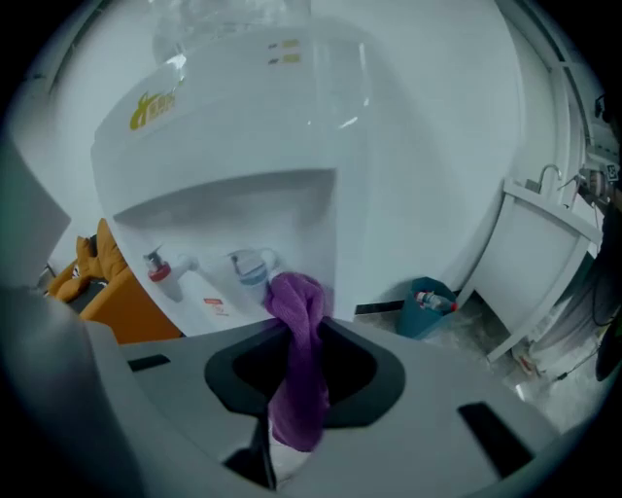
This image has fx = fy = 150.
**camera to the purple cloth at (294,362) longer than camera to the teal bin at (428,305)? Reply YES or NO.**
NO

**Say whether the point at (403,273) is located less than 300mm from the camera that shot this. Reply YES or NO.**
NO

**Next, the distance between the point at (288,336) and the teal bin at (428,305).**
694mm

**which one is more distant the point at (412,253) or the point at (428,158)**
the point at (412,253)

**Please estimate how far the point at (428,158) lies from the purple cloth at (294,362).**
592mm

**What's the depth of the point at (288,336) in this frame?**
92mm

